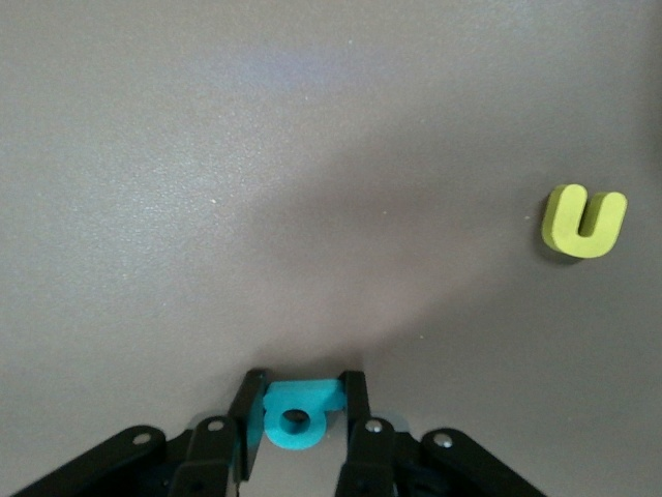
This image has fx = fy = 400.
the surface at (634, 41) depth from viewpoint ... 135 millimeters
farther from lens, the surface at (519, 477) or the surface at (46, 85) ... the surface at (46, 85)
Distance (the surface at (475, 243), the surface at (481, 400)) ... 62 millimeters
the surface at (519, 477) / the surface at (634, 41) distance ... 144 millimeters
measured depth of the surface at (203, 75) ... 141 millimeters
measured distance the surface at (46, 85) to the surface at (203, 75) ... 57 millimeters
